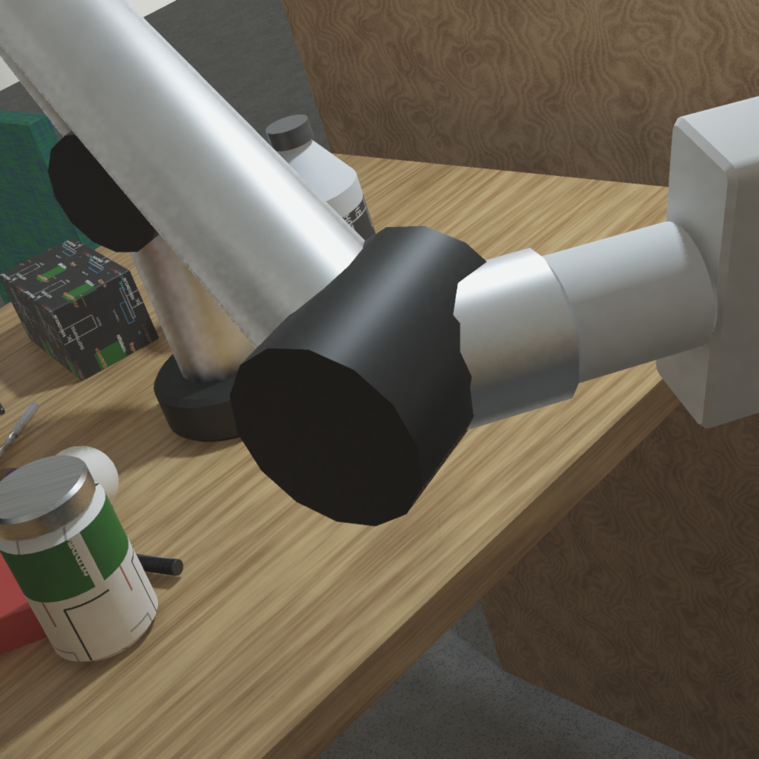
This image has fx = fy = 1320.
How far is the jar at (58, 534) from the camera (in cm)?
71.7
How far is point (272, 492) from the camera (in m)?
0.811
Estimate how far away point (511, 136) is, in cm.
123.5
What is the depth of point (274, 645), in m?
0.688
